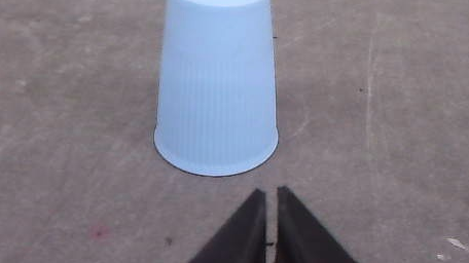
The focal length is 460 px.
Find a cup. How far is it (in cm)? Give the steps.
Pixel: (215, 130)
Opposite edges: (160, 72), (274, 72)
Span in the image = 274 − 160 = 114 px
Real span ≈ 6.7 cm
Distance = focal length × real span ÷ span in the image = 460 × 6.7 ÷ 114 = 27.0 cm
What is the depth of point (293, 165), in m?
0.300
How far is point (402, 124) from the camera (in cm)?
34.6
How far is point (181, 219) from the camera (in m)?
0.257
